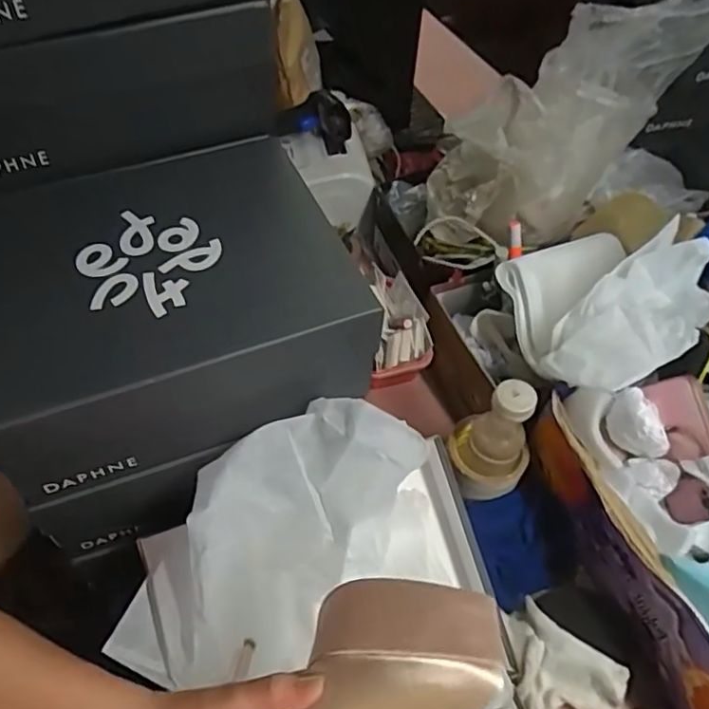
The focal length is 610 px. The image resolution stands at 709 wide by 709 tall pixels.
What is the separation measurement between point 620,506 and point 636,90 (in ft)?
1.752

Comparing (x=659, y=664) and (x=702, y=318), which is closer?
(x=659, y=664)

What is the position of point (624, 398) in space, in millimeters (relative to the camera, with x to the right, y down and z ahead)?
(262, 44, 635)

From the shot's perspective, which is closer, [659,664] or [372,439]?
[372,439]

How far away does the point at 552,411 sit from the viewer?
0.658m

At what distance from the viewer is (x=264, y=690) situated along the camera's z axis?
0.341m

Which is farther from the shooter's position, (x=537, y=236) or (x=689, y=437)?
(x=537, y=236)

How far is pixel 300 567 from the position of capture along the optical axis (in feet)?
1.658

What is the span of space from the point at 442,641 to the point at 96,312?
32.4 cm

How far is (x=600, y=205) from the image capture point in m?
0.920

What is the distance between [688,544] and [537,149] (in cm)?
48.3

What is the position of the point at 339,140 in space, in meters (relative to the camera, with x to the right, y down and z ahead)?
(-0.027, -0.322, 0.942)

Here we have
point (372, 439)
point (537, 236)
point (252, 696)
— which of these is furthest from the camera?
point (537, 236)

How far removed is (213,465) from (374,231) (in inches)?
23.11

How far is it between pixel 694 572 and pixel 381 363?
39.3 centimetres

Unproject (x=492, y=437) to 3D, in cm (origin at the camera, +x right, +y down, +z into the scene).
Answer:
(14.4, 8.9, 67.1)

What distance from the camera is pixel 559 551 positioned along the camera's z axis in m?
0.688

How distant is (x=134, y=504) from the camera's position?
0.515 meters

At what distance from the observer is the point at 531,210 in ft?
2.725

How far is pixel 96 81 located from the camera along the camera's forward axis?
0.497 meters

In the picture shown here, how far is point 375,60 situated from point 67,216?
906mm

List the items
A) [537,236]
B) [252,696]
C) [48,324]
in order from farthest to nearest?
[537,236] → [48,324] → [252,696]

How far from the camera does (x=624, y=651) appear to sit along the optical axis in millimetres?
636
